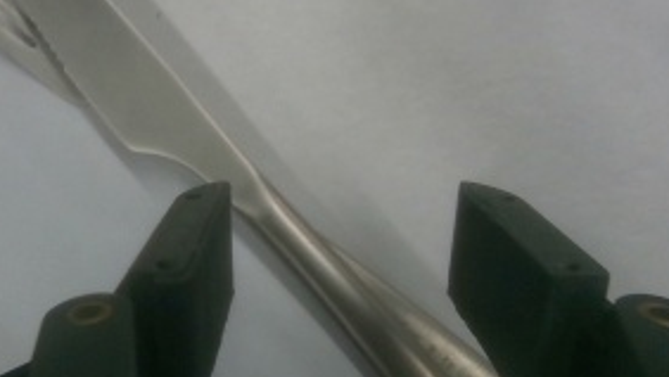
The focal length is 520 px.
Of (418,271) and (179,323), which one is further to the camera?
(418,271)

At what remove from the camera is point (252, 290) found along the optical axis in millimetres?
135

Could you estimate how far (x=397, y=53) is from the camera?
146 mm

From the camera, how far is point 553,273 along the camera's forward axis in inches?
2.79

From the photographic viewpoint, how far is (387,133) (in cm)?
14.3

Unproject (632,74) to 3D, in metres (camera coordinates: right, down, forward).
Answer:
(0.082, -0.032, 0.148)

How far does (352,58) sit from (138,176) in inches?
2.65

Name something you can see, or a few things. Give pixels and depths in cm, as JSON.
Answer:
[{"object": "steel knife", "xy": [88, 53], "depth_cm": 12.6}]

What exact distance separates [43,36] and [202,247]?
0.099 meters

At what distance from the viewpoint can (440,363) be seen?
4.43 inches

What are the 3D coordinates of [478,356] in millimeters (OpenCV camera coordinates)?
(31, 36, 114)

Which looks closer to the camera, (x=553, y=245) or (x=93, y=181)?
(x=553, y=245)

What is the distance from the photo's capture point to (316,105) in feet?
0.468

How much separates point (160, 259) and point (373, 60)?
0.093 m

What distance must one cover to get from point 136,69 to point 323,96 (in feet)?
0.163

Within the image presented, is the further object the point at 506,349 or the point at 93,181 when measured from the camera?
the point at 93,181

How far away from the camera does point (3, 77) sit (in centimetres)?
13.9

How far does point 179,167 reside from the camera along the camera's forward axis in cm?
13.0
